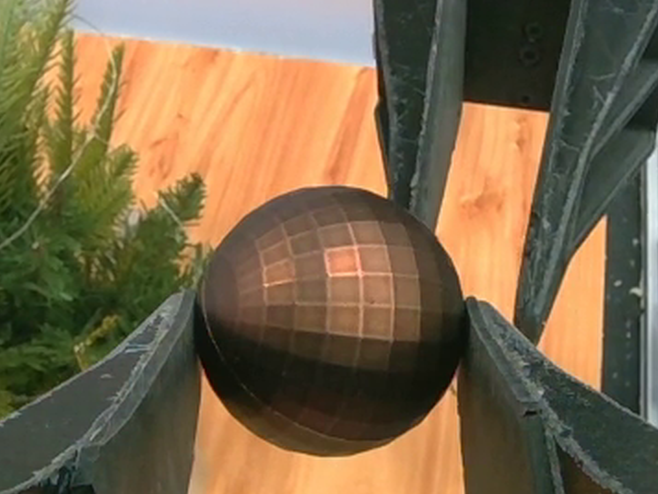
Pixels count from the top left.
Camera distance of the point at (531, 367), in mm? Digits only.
109
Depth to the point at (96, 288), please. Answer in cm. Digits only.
34.7
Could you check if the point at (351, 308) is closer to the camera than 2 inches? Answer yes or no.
No
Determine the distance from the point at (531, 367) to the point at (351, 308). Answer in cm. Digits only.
2.9
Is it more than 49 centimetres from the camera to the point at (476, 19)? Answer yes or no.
No
